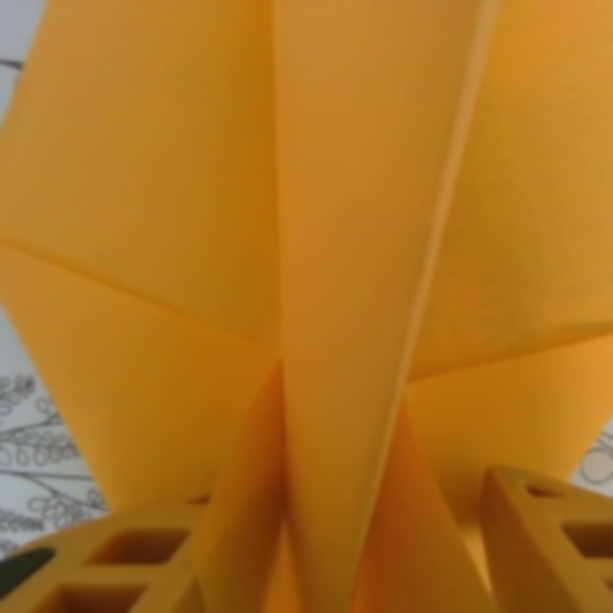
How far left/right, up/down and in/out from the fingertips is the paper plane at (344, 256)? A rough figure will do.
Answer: 0 centimeters left, then 5 centimeters up, then 0 centimeters back.
